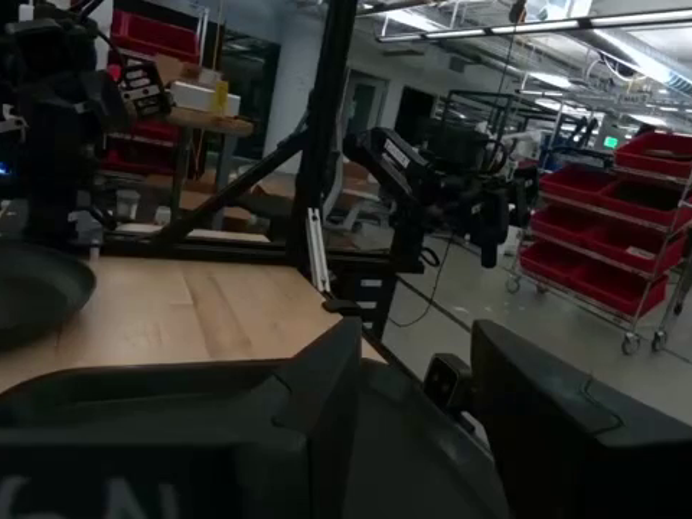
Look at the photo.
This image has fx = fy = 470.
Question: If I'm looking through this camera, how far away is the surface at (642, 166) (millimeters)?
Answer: 2800 mm

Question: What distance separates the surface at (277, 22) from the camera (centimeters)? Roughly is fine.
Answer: 482 cm

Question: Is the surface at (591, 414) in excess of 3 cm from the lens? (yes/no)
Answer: Yes

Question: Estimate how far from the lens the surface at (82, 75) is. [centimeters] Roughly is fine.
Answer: 49 cm

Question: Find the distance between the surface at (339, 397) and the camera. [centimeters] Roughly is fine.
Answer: 7 cm

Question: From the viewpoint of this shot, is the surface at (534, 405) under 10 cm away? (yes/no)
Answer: Yes

